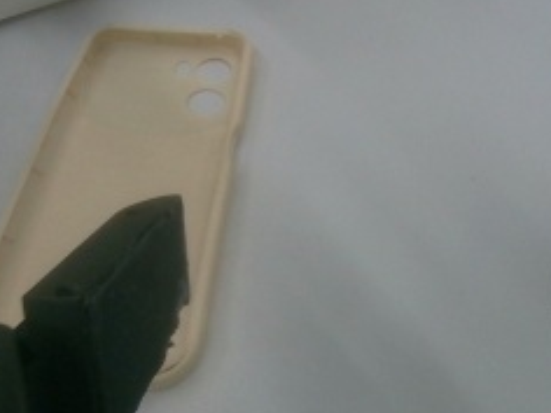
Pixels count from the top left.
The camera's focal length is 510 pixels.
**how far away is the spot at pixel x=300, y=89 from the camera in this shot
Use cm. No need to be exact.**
About 24 cm

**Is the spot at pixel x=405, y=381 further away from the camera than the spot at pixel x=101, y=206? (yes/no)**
No

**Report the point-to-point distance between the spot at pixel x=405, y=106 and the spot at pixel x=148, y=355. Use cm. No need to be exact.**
About 19 cm

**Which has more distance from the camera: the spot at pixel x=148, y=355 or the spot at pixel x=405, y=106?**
The spot at pixel x=405, y=106

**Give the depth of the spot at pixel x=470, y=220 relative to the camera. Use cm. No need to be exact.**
About 20 cm

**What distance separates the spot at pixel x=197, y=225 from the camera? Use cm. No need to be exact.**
About 21 cm

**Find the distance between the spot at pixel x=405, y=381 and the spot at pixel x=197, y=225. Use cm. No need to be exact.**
About 10 cm

